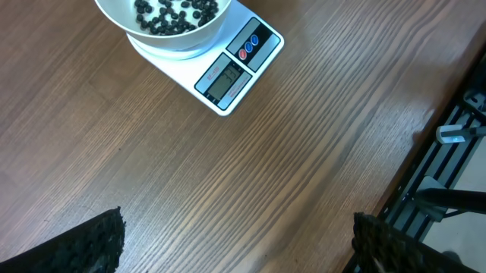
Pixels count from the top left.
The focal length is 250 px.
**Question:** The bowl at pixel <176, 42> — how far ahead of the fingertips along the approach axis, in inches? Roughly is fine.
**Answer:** 9 in

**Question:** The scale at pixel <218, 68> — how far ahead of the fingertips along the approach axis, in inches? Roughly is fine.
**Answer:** 11 in

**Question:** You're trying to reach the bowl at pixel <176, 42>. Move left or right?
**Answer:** Left

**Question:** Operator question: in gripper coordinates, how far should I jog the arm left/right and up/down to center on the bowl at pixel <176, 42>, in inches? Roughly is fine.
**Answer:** Left 3 in / up 2 in

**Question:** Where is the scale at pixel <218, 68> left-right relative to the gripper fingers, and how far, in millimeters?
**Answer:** Left 36 mm

